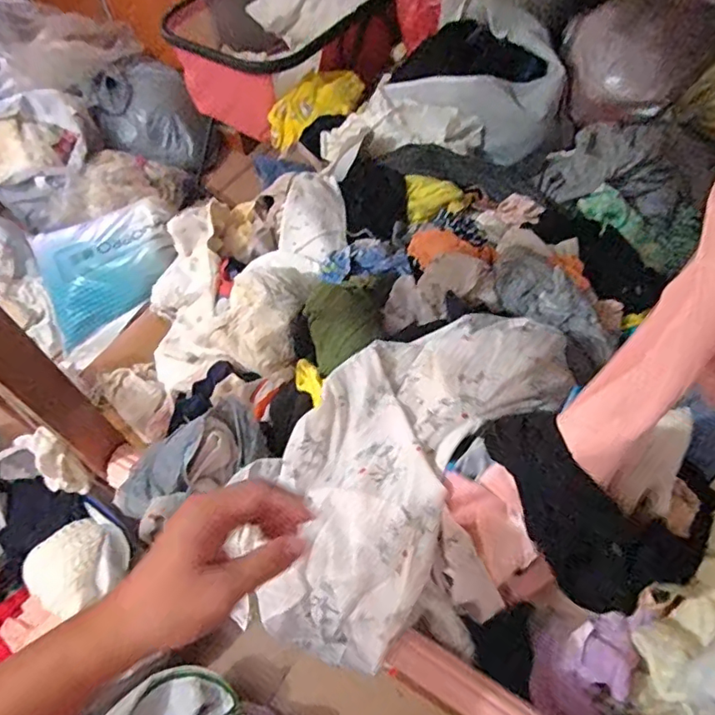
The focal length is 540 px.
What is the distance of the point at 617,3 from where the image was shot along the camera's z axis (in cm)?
120.9

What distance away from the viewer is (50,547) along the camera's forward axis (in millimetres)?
1182

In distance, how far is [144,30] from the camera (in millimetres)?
2390

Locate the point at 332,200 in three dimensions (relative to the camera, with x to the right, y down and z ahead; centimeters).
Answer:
(-5.1, -31.6, 108.9)

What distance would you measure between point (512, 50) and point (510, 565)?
4.215ft

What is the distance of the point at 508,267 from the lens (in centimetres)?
85.3

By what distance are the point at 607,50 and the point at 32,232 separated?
1.888 meters

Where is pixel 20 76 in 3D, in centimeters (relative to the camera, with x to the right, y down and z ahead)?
(-139.9, -116.7, 224.8)

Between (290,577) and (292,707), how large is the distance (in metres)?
0.801

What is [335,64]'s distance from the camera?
5.440 feet

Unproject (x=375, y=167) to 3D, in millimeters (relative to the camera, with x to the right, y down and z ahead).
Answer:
(38, -406, 1161)

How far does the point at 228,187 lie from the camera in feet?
7.811

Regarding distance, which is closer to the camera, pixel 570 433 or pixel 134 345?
pixel 570 433

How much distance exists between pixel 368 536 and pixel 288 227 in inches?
25.53

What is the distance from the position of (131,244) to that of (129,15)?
3.932 feet

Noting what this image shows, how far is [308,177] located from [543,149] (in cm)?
58.8

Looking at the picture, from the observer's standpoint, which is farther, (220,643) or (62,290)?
(62,290)

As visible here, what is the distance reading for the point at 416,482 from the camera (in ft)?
1.919

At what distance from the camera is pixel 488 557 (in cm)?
55.9

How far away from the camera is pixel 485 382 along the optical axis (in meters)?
0.641

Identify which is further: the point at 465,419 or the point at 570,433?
the point at 465,419

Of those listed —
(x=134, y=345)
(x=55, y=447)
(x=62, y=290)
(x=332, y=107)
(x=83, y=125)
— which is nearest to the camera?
(x=55, y=447)

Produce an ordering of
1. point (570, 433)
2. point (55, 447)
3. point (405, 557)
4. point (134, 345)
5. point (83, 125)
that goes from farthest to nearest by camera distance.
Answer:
point (83, 125) → point (134, 345) → point (55, 447) → point (405, 557) → point (570, 433)
